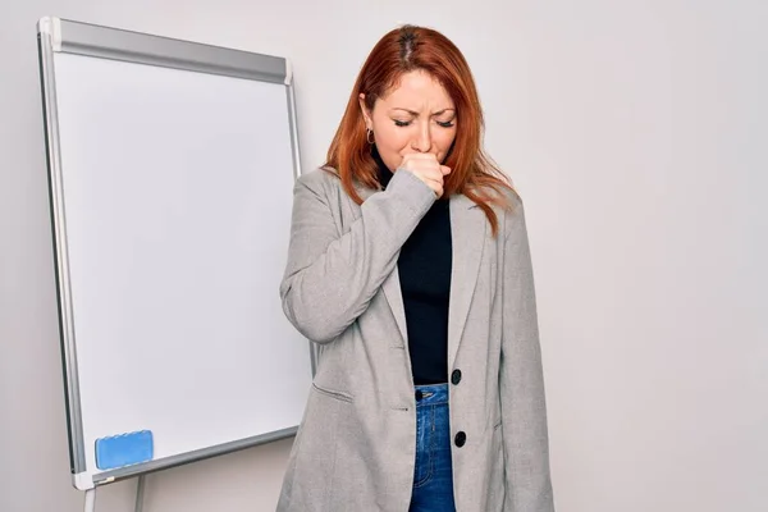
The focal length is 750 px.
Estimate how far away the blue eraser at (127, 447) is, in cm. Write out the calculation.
Opposite edges: (94, 455), (154, 444)
Physical size: about 13.3 cm
Size in the image = sqrt((154 - 94)^2 + (455 - 444)^2) = 61 px
Distance from the camera = focal length * physical size / size in the image = 750 * 13.3 / 61 = 163.5 cm
